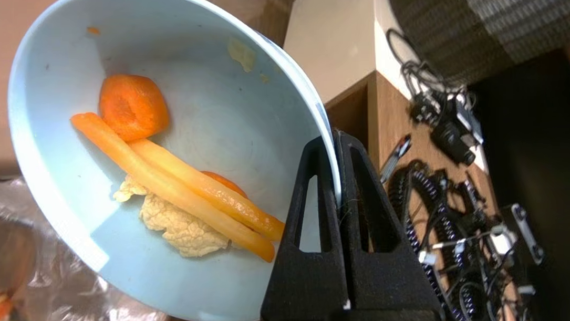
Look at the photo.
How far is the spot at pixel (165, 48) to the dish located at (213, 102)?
Somewhere around 3.0 cm.
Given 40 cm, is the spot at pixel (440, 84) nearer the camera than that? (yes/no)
no
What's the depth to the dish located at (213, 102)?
Maybe 15.3 cm.
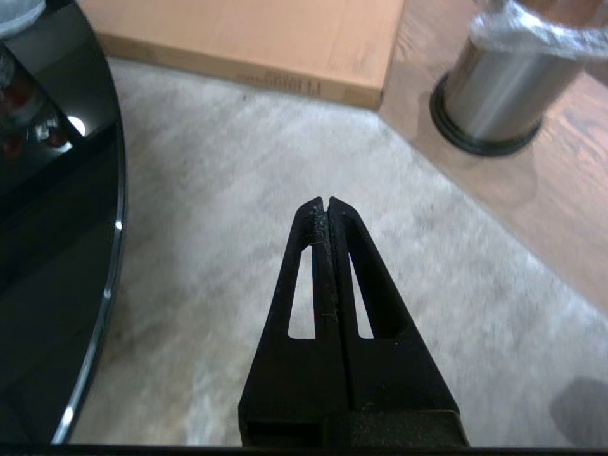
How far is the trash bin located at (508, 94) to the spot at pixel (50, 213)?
Somewhere around 71.2 cm.
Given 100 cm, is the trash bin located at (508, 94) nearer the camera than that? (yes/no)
yes
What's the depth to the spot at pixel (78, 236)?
Maybe 30.0 cm.
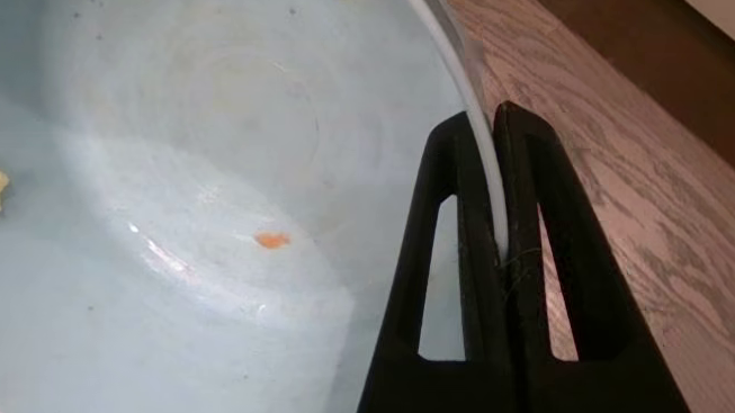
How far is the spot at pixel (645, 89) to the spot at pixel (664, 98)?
Somewhere around 2.3 cm.
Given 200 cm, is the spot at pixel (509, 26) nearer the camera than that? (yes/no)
yes
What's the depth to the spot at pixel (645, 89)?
Maybe 76.7 cm.
